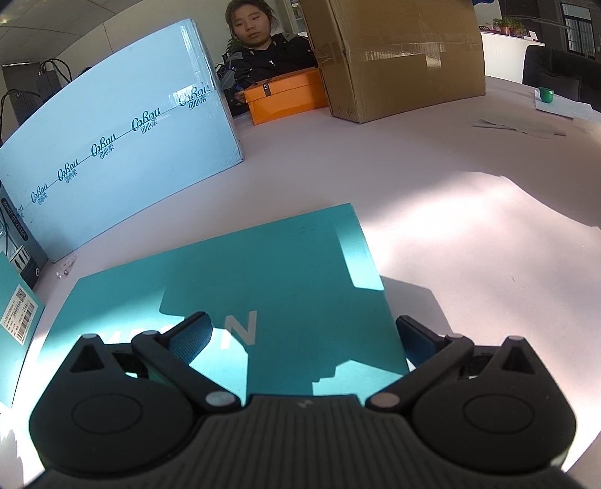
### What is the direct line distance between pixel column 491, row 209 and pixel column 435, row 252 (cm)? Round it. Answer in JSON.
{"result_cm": 8}

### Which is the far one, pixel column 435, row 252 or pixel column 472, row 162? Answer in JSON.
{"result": "pixel column 472, row 162"}

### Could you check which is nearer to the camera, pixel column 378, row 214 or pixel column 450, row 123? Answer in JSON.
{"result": "pixel column 378, row 214"}

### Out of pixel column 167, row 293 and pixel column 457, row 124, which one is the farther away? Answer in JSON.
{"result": "pixel column 457, row 124"}

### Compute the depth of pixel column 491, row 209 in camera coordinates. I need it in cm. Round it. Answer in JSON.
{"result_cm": 20}

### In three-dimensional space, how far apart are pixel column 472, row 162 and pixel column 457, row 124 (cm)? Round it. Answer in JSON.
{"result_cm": 16}

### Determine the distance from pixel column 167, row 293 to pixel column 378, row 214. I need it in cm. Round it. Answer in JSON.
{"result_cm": 18}

